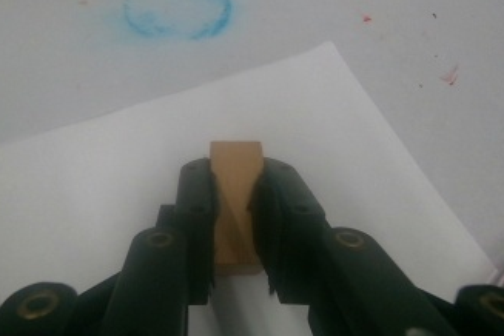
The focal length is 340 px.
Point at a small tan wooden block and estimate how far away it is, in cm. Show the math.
Position in the image: (236, 156)
Edges: (236, 142), (236, 273)
Span in pixels = 273 - 142 = 131 px
Actual span ≈ 3.8 cm
Distance from the camera = focal length * actual span / span in pixels = 340 * 3.8 / 131 = 9.9 cm
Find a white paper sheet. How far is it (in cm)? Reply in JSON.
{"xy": [62, 191], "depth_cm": 11.6}
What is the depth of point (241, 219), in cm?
9.3
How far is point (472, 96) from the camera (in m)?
0.134
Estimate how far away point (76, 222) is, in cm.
11.1
